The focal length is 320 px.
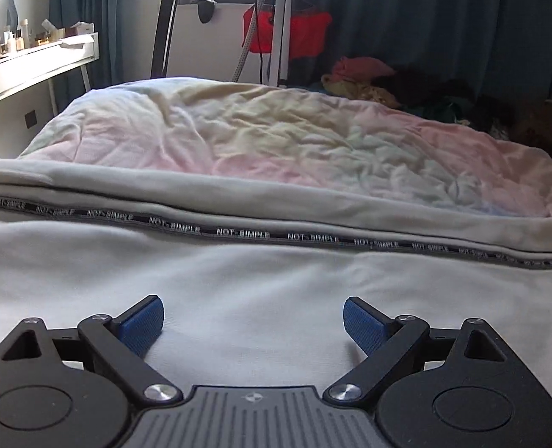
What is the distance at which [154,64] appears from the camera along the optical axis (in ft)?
2.802

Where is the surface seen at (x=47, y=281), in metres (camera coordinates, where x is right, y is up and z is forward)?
(-0.153, -0.039, 0.169)

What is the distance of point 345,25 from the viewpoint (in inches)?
50.63

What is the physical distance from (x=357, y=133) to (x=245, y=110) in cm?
18.9

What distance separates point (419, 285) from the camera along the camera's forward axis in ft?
0.703

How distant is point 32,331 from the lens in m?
0.073

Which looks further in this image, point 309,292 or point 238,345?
point 309,292

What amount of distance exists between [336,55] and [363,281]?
145.8 cm

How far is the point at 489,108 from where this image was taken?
4.512 feet

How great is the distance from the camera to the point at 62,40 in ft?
3.367

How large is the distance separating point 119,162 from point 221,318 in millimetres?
237

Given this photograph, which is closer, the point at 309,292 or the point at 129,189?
the point at 309,292

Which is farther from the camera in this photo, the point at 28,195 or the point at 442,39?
the point at 442,39

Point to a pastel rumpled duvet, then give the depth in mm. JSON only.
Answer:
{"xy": [294, 141], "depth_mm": 441}

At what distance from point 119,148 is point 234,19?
1405 millimetres

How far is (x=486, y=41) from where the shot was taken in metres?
1.178

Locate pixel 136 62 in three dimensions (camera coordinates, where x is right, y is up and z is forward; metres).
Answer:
(-0.795, 0.942, 1.530)

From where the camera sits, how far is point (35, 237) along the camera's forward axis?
18.8 centimetres
